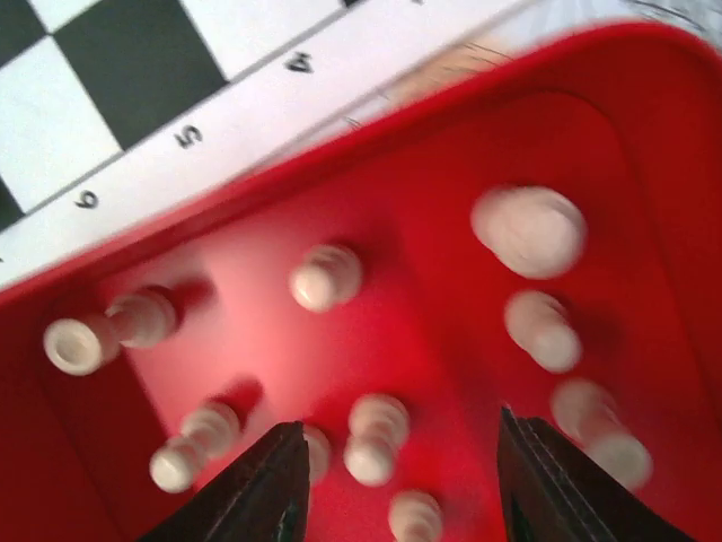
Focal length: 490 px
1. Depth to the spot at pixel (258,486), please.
The depth of the spot at pixel (258,486) is 7.0 centimetres.
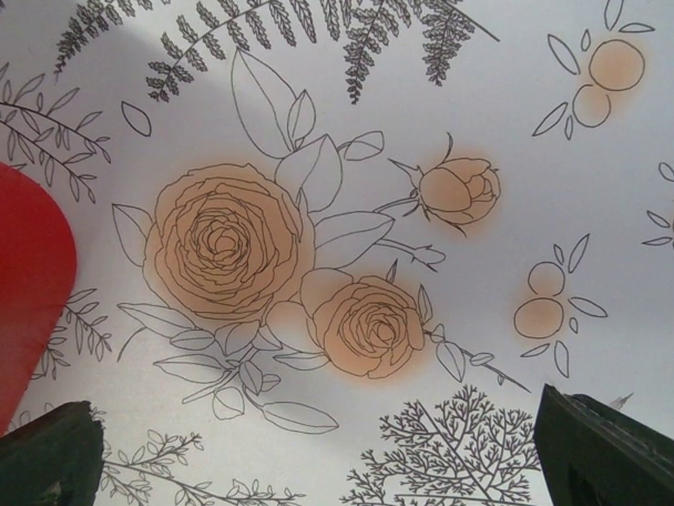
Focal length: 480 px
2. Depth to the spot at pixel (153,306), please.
The depth of the spot at pixel (153,306) is 11.7 centimetres.
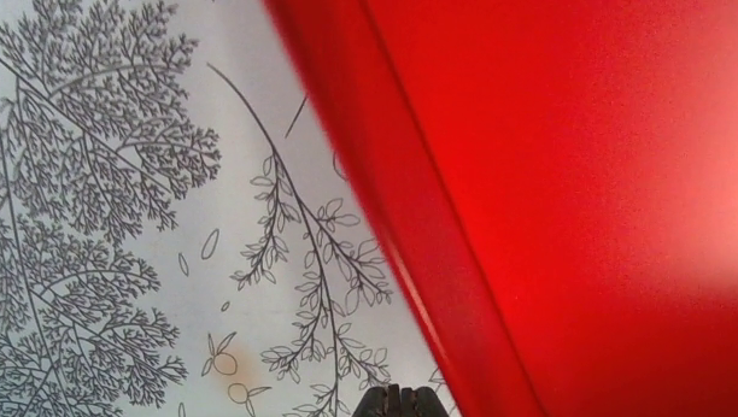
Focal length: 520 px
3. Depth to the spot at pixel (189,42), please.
The depth of the spot at pixel (189,42) is 11.3 centimetres.
